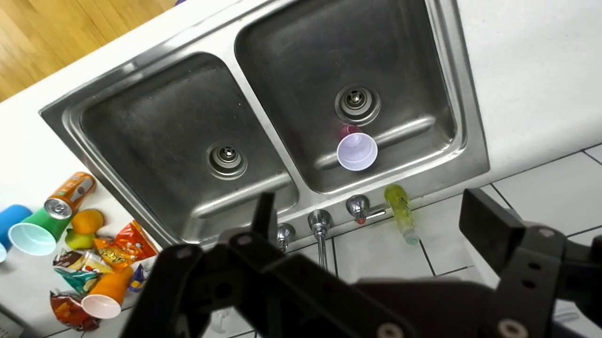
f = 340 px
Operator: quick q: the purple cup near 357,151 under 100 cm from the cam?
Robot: Yes
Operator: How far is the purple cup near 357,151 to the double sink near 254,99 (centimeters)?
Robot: 26.8
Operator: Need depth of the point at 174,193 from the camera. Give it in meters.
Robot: 0.963
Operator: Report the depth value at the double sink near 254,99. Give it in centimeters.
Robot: 68.7
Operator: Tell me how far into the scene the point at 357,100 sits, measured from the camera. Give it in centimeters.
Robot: 82.6
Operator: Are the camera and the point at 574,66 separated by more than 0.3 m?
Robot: Yes
